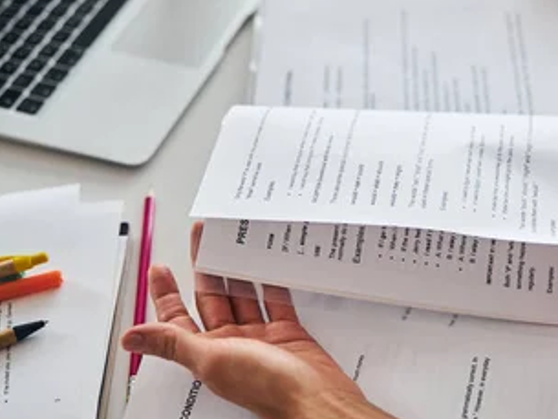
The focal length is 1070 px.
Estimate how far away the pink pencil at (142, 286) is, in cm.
76.2
